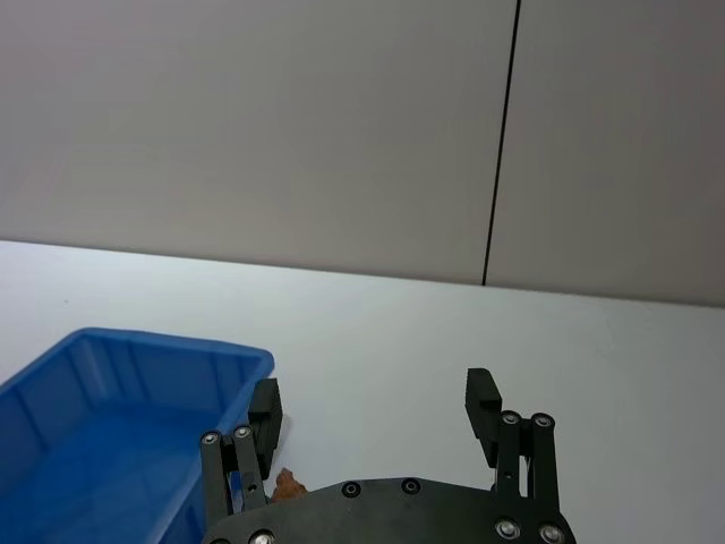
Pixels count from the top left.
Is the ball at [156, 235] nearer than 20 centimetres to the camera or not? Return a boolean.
This photo doesn't show any ball.
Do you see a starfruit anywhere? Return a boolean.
False
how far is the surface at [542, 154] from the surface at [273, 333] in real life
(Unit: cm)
approx 35.0 centimetres
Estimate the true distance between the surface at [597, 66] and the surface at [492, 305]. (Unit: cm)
I'd say 26.9 centimetres.
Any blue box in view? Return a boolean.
True
